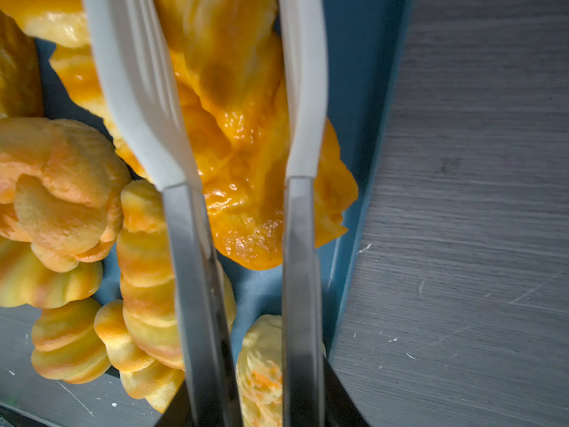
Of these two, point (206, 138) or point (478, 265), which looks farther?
point (478, 265)

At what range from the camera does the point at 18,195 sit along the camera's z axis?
11.0cm

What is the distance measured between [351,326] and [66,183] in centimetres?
19.8

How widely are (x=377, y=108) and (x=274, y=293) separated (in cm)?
12.5

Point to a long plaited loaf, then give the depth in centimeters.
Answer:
(242, 148), 9.8 centimeters

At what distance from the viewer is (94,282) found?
18.0 centimetres

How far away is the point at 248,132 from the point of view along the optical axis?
0.10m

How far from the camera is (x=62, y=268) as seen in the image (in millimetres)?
144

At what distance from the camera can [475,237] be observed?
0.14m

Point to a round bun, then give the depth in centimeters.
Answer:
(46, 185), 11.4 centimeters

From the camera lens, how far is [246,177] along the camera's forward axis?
0.10 m

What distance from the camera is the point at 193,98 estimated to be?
0.313 feet

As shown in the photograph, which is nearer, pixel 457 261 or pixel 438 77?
pixel 438 77

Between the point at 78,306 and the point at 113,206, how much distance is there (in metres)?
0.13

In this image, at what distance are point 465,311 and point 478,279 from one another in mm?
23

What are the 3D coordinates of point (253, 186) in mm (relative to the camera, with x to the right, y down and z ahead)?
(-13, -10, 97)

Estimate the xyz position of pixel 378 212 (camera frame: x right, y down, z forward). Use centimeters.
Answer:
(5.3, 0.0, 14.4)

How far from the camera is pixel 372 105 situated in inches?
4.66

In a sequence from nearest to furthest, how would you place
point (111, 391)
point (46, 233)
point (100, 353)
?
point (46, 233)
point (100, 353)
point (111, 391)
